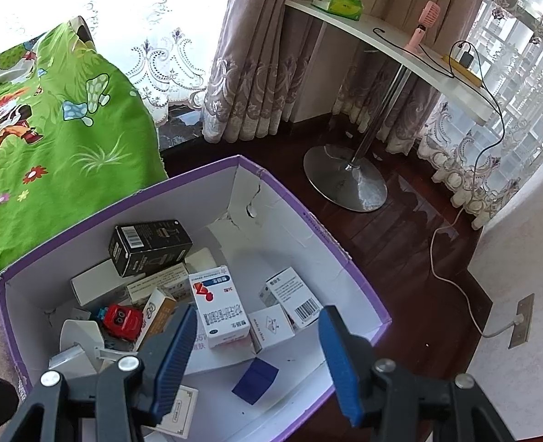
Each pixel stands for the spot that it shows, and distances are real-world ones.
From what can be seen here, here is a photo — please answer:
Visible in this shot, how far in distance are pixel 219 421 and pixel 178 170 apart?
38.46 inches

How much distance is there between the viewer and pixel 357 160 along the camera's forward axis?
119.4 cm

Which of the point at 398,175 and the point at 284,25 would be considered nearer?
the point at 284,25

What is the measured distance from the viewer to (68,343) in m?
0.204

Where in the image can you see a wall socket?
[522, 320]

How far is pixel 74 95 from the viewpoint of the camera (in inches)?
11.90

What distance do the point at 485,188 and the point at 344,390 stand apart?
148.5cm

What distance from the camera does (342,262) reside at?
0.880 ft

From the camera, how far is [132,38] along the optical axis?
67.4 centimetres

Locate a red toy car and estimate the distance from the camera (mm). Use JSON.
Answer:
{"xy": [122, 319], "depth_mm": 244}

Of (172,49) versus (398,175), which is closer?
(172,49)

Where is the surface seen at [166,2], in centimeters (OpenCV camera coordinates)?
(-29.7, -65.4, 60.6)

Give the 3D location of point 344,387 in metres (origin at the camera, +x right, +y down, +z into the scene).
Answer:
(0.024, 0.052, 0.076)

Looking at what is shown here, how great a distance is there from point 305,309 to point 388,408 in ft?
0.831

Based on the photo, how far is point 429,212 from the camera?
132.1 centimetres

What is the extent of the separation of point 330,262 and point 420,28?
774 millimetres

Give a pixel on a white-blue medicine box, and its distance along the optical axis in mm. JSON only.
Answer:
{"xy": [220, 306], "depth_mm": 247}

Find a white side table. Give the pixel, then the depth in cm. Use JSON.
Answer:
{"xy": [401, 57], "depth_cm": 55.9}

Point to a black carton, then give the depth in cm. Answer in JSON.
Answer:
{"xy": [149, 247], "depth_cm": 25.8}

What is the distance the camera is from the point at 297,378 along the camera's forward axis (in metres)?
0.290

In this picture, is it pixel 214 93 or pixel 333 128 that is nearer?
pixel 214 93

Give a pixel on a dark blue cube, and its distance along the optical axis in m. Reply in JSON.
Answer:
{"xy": [255, 381], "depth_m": 0.255}

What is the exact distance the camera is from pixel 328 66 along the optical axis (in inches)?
44.60
